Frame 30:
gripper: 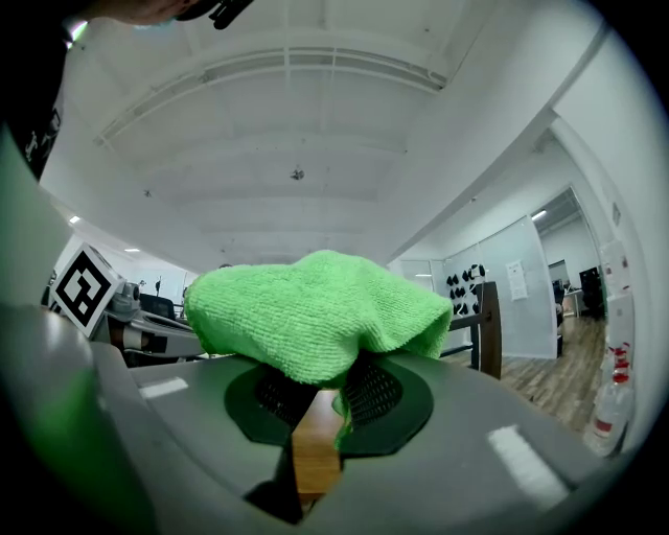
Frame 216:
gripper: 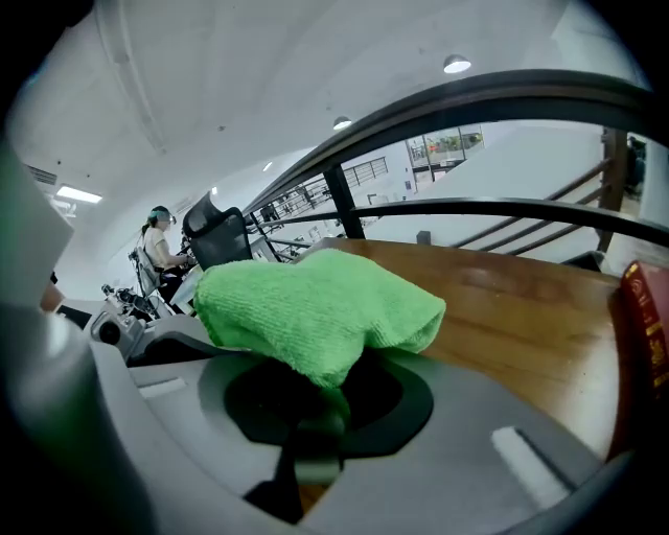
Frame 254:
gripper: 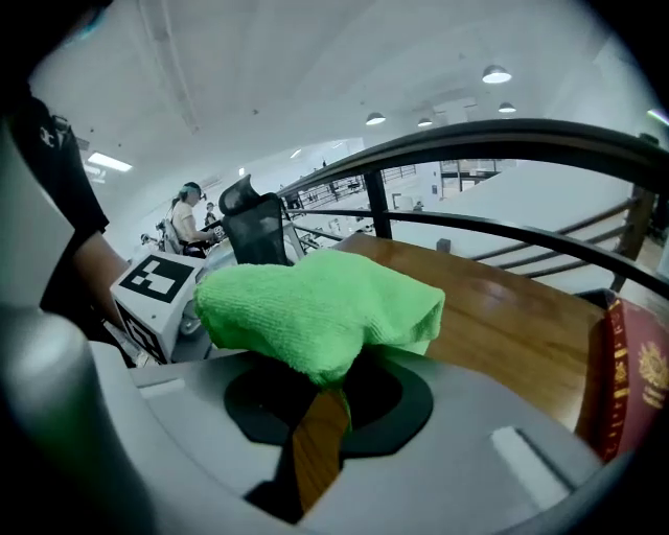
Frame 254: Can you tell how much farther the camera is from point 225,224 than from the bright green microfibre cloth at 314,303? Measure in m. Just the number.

0.83

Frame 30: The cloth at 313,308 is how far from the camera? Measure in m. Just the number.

0.07

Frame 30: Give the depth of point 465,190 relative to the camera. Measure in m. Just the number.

1.19

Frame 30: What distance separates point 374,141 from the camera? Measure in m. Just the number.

2.17

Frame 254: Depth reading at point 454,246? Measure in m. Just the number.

1.66

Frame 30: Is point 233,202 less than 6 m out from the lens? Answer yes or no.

yes

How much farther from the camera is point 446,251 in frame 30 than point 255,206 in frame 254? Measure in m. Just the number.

2.80

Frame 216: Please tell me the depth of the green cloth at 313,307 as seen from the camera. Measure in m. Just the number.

0.07

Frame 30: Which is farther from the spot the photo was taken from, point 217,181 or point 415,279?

point 415,279

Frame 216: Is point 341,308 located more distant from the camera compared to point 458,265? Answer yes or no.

no

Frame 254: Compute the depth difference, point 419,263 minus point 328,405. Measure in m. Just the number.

0.18

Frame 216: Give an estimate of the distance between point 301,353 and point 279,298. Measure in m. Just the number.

0.03

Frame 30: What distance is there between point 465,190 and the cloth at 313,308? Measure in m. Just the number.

1.83

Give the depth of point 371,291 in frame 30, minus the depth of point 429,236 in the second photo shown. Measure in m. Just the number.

-1.67

